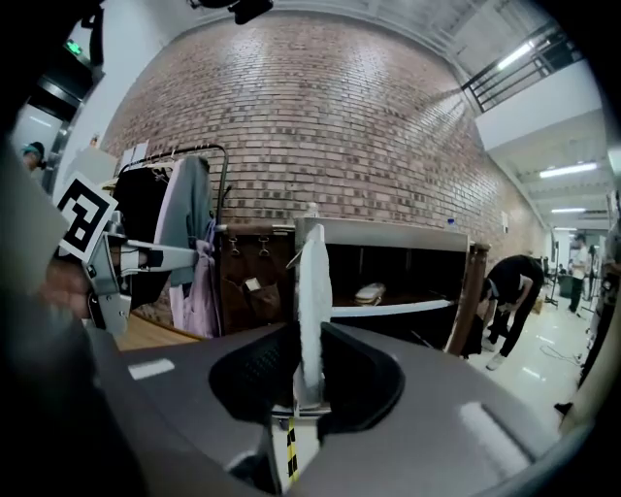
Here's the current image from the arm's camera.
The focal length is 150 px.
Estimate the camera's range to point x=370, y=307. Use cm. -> 48.8cm
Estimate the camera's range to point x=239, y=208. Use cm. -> 85.3cm
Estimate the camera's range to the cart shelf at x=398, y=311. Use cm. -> 48.5cm
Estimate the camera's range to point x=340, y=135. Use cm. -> 89.0cm
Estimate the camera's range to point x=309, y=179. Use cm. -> 88.6cm
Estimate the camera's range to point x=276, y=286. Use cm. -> 42.8cm
